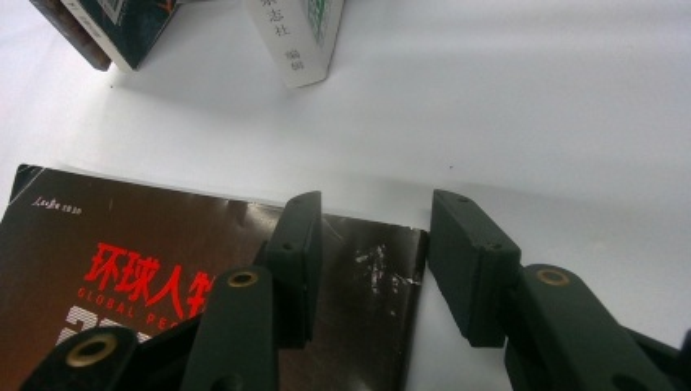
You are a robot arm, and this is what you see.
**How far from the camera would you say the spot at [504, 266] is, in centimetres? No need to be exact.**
7 cm

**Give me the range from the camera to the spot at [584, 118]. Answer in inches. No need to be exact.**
4 in

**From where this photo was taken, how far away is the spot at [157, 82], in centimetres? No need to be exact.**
19 cm

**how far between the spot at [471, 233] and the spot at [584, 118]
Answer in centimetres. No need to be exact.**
7 cm

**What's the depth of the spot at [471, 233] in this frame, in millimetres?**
73 mm

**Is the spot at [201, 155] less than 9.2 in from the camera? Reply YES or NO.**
YES

